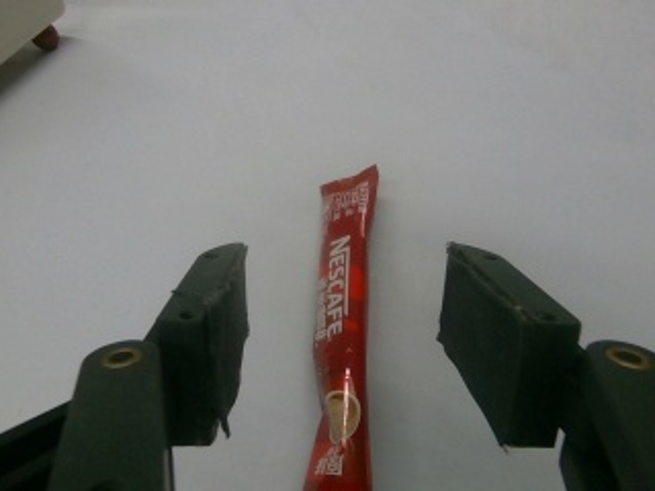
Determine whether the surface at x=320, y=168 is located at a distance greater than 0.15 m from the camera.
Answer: Yes
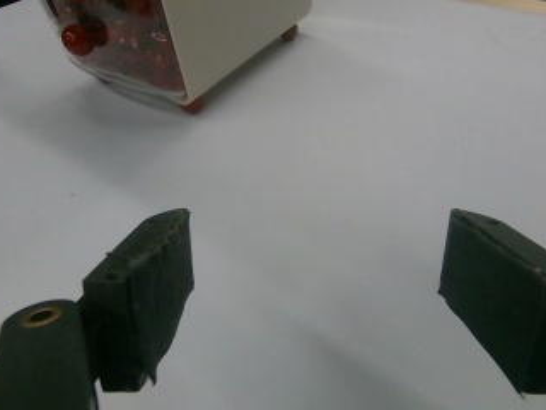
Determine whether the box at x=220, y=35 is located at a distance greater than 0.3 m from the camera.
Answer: No
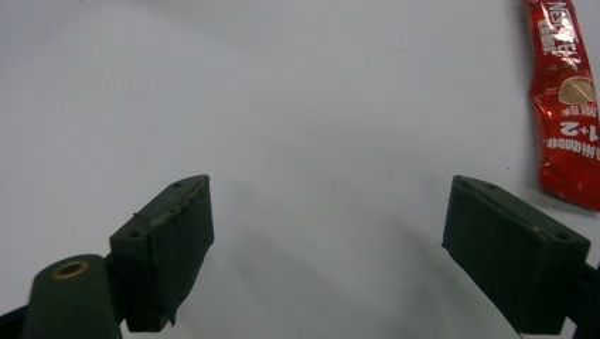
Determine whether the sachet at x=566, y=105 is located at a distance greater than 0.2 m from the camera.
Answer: No
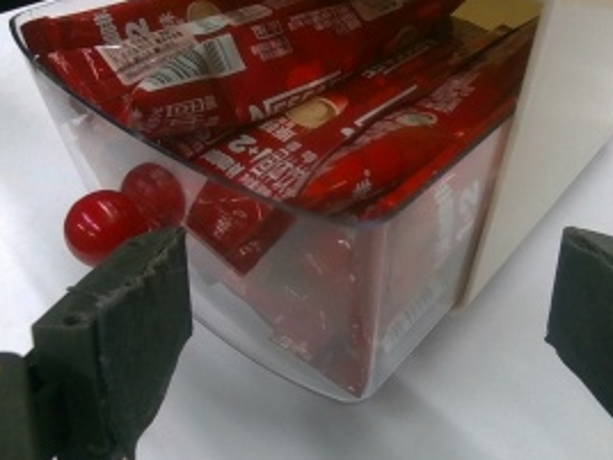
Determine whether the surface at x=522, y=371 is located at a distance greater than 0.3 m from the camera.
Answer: No
